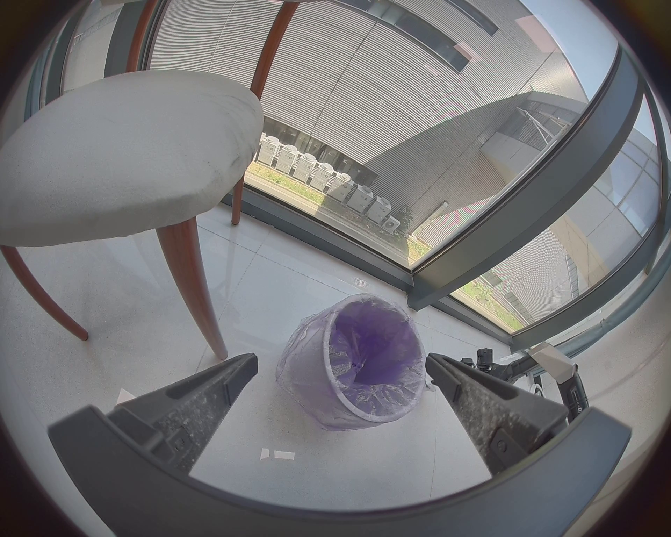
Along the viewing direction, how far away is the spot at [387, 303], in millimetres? Roughly 350 mm.
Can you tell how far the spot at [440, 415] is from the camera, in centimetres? Roughly 51.8 cm.
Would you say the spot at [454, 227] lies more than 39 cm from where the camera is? Yes.
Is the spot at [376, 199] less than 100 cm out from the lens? Yes.
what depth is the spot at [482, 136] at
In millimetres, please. Roughly 359 mm.
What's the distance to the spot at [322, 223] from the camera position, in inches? Roughly 27.2 in.
